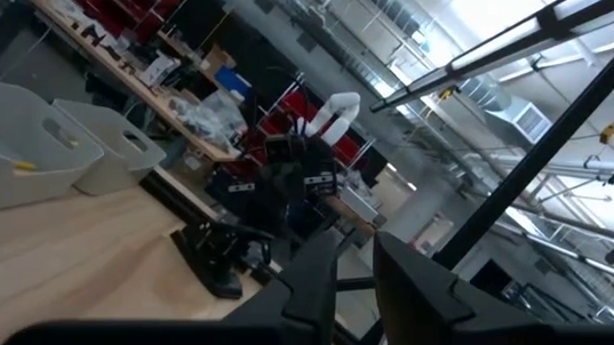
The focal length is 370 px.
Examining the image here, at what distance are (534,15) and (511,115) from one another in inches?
71.71

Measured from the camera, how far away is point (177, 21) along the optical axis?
4.516 m

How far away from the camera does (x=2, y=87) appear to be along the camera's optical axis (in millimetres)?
483

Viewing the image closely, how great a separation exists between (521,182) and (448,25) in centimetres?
335.4

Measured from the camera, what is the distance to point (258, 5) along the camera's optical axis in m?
4.738

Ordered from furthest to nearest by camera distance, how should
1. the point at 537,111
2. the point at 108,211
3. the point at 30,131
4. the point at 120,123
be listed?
1. the point at 537,111
2. the point at 120,123
3. the point at 108,211
4. the point at 30,131

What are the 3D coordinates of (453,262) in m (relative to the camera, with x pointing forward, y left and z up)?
(0.741, -0.302, -0.185)

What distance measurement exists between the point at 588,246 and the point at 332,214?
3.341m

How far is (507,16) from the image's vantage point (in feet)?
9.729

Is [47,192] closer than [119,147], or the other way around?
[47,192]

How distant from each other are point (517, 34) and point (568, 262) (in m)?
3.746

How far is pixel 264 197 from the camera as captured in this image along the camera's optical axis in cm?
59.3

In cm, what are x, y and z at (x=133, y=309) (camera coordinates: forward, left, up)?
(43.3, 20.2, -15.9)

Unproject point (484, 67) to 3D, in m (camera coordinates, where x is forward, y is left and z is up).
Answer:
(2.403, -1.170, 0.690)

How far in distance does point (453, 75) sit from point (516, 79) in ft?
3.407

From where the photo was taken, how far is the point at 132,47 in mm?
2409

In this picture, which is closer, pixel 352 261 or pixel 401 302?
pixel 401 302

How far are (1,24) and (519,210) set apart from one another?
529.9cm

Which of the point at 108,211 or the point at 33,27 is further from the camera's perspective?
the point at 33,27

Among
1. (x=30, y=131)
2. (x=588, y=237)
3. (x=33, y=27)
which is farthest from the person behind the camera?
(x=588, y=237)

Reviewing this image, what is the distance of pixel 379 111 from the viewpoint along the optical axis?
15.928ft

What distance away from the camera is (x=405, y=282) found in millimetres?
75

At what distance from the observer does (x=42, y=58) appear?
3446mm
